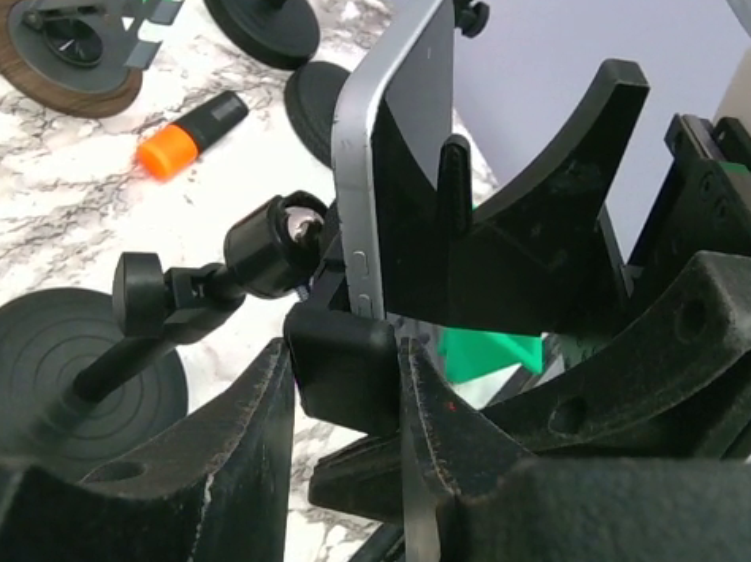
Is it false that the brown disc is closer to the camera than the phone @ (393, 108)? Yes.
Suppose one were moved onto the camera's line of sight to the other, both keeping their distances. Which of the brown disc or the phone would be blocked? The brown disc.
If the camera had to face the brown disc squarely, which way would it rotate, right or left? Left.
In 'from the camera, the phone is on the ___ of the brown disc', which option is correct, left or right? Right.
